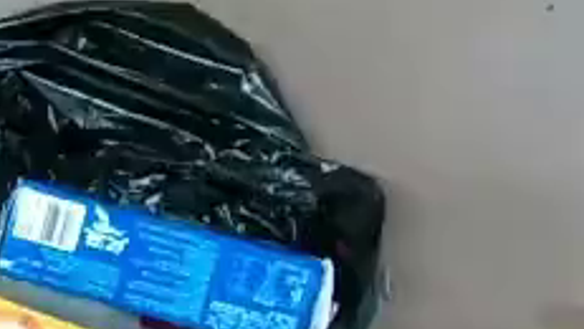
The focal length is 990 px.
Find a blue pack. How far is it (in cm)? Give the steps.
Pixel: (254, 292)
Opposite edges: (1, 224), (330, 313)
Span in the image = √((330 − 1)² + (313 − 224)²) = 341 px
Real span ≈ 18.7 cm
Distance from the camera = focal length × real span ÷ span in the image = 990 × 18.7 ÷ 341 = 54.3 cm
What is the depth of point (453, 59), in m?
0.576
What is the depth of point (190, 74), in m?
0.543
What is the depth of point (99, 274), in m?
0.531
